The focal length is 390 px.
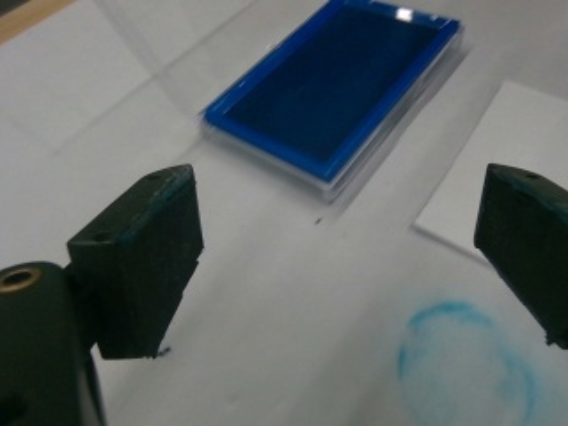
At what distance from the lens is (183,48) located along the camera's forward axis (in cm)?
27.7

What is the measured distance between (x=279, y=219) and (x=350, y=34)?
0.412 ft

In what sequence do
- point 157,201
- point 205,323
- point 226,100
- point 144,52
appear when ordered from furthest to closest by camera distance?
point 144,52 > point 226,100 > point 205,323 > point 157,201

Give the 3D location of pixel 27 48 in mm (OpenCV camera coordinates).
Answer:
(-197, -127, 315)

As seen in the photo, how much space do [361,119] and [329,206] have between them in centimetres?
4.7

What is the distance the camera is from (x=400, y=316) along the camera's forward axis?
145 millimetres

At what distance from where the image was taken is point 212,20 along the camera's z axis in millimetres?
292

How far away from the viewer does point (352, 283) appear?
0.16 m

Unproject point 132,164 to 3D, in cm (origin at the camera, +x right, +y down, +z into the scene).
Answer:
(-8.3, -2.7, 22.1)

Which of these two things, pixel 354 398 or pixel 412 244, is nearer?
pixel 354 398

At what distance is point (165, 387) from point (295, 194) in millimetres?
98

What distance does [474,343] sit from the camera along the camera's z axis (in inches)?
5.29

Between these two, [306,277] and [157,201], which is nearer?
[157,201]

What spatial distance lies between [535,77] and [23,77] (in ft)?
1.10

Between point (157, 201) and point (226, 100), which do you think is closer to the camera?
point (157, 201)

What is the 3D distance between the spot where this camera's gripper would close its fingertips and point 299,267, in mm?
66

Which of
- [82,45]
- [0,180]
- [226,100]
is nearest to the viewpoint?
[226,100]

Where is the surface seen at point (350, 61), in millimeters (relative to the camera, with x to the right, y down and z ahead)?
(38, -85, 214)

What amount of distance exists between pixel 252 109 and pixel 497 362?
16.1cm

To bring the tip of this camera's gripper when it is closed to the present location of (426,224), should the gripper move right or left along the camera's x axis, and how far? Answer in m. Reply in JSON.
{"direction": "right", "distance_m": 0.048}

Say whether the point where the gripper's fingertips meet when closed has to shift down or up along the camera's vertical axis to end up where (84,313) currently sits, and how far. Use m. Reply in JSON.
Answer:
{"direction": "down", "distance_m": 0.023}

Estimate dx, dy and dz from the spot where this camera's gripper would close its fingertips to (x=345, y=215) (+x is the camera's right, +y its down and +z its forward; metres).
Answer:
(0.014, 0.006, 0.069)

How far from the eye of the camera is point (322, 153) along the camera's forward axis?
180 millimetres

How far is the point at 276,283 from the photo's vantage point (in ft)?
0.54

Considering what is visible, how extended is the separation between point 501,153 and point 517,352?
94 mm

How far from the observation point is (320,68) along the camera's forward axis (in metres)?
0.21

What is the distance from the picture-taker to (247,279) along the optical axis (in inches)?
6.60
